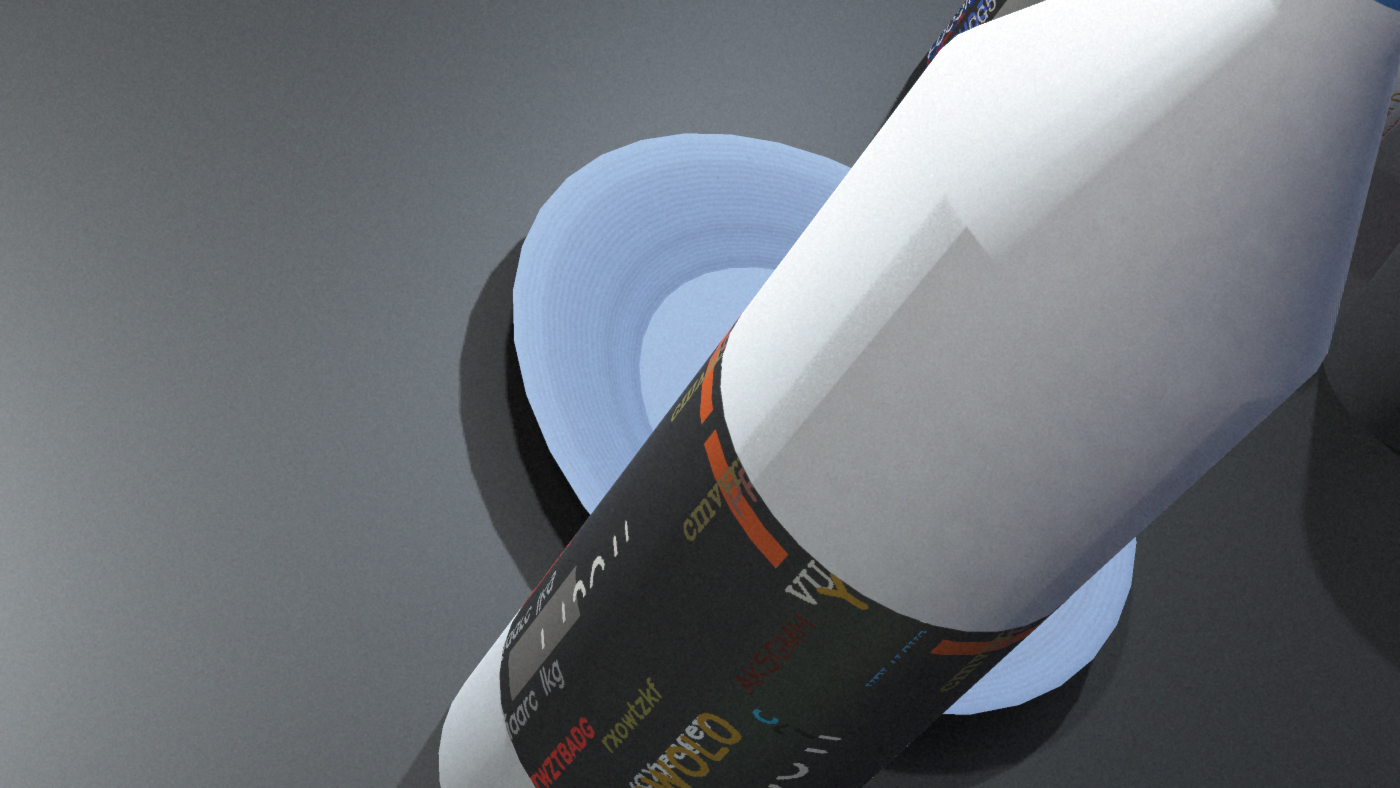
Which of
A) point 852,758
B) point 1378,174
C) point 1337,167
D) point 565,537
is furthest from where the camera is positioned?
point 1378,174

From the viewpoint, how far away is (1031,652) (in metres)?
0.612

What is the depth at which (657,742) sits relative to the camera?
17.46 inches

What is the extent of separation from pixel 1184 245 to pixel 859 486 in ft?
0.254

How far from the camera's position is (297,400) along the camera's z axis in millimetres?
563

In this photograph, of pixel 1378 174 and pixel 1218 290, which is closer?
pixel 1218 290

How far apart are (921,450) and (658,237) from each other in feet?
0.970

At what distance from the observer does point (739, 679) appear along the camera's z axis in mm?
421

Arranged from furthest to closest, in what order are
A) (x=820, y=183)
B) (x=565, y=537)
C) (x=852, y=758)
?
(x=820, y=183) > (x=565, y=537) > (x=852, y=758)

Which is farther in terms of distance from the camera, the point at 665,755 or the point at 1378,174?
the point at 1378,174

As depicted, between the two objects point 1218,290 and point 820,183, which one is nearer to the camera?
point 1218,290

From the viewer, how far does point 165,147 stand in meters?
0.596

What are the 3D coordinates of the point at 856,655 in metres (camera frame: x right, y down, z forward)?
(0.031, 0.051, 0.407)

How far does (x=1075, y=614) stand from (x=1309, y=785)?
99mm

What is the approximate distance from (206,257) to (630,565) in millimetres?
202

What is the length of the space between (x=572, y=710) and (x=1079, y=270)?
6.83 inches

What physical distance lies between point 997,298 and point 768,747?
0.130m

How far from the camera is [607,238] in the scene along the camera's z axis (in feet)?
2.097

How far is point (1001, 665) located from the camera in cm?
60.4

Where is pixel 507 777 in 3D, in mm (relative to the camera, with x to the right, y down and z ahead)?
(-45, 89, 483)

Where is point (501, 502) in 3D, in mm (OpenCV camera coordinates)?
(-55, 30, 574)

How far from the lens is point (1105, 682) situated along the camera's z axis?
25.21 inches

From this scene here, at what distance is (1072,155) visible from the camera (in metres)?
0.339
